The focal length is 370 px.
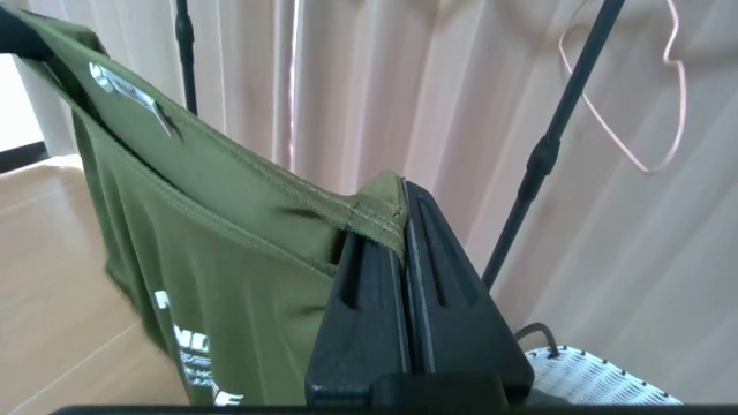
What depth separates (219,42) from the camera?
0.927m

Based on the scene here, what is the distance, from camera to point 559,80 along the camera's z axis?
0.650 meters

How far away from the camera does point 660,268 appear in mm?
692

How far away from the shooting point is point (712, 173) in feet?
1.940

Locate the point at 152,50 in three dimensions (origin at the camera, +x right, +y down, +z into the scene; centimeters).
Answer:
(-65.7, -47.9, 111.7)

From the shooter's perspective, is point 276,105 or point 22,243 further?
point 22,243

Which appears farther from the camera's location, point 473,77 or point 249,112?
point 249,112

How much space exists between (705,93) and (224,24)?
0.944 meters

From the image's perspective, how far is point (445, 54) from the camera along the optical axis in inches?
28.36

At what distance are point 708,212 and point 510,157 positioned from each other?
32.8 centimetres

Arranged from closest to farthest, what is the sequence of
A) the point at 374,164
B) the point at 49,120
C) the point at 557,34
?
the point at 557,34 < the point at 374,164 < the point at 49,120

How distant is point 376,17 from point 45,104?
1.598 meters

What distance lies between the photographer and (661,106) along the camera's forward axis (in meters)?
0.590

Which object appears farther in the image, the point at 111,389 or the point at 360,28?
the point at 111,389

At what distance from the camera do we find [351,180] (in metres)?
0.947

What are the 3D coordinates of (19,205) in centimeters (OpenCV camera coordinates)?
(-137.2, -1.4, 144.0)

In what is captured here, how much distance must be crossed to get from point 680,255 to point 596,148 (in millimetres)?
245

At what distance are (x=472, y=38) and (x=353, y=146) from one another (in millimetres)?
365

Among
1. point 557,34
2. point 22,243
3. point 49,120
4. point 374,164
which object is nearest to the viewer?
point 557,34

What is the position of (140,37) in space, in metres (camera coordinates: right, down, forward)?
(-0.693, -0.516, 1.111)

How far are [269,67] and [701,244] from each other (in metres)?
0.979

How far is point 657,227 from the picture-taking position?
0.662 metres

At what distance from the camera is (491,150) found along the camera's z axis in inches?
30.30
